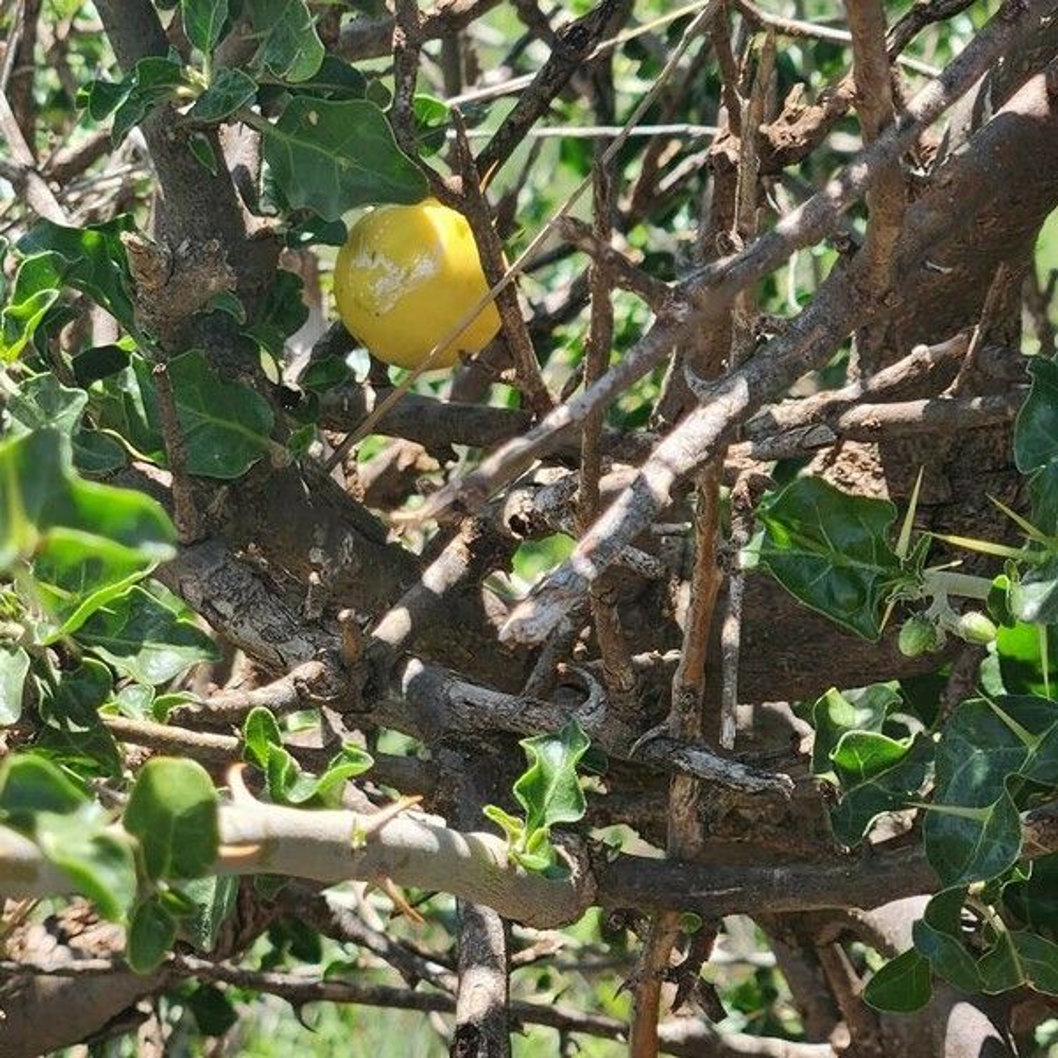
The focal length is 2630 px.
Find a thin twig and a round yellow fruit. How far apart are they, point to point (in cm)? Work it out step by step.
Thin twig: pixel (593, 462), depth ≈ 63.2 cm
Round yellow fruit: pixel (413, 284), depth ≈ 72.0 cm
Difference in the image plane ≈ 6.9 cm
Depth difference = 72.0 − 63.2 = 8.8 cm
Straight-line distance = √(difference in the image plane² + depth difference²) = √(6.9² + 8.8²) = 11.2 cm
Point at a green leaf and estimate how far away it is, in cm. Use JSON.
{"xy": [339, 157], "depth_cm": 67.6}
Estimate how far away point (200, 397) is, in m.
0.688
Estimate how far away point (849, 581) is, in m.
0.634
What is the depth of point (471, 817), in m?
0.685
